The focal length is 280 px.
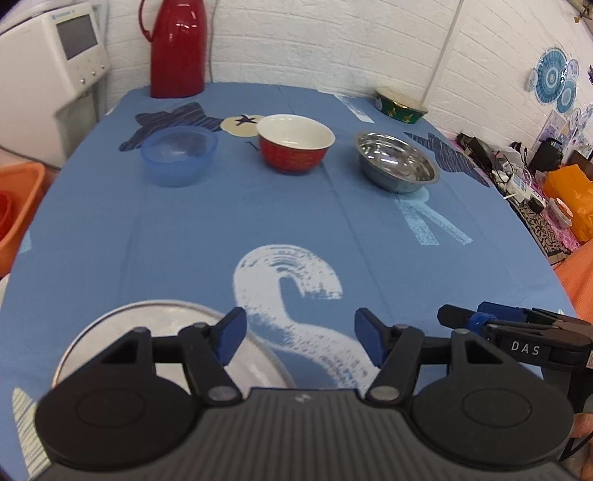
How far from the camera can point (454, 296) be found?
293 mm

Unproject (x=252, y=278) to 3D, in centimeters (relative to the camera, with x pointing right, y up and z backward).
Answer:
(-5.0, -3.1, -25.4)

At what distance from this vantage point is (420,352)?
0.269 feet

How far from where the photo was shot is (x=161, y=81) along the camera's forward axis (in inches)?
18.48

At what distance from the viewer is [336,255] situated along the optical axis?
0.295m

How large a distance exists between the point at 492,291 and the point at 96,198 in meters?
0.535

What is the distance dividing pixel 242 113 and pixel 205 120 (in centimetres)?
7.8

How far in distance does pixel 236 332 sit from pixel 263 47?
2.333 feet

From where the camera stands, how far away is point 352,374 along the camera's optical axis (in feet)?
0.696

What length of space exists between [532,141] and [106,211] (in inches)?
65.38

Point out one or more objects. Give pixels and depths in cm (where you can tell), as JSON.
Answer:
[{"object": "green bowl", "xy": [400, 109], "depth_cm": 62.9}, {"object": "orange basin", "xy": [15, 207]}, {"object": "red thermos", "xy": [177, 48], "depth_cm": 42.8}, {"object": "steel bowl", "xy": [397, 162], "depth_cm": 42.9}, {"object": "white appliance", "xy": [48, 74]}, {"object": "blue plastic bowl", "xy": [179, 155]}]

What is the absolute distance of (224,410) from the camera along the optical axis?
0.052 meters

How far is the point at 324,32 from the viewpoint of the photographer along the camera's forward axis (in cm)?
56.2

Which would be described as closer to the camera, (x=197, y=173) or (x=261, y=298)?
(x=261, y=298)

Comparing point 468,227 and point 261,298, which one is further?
point 468,227

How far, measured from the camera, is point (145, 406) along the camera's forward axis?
0.158ft

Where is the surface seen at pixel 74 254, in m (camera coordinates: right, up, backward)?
(-0.245, -0.010, -0.216)

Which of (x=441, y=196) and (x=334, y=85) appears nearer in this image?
(x=441, y=196)
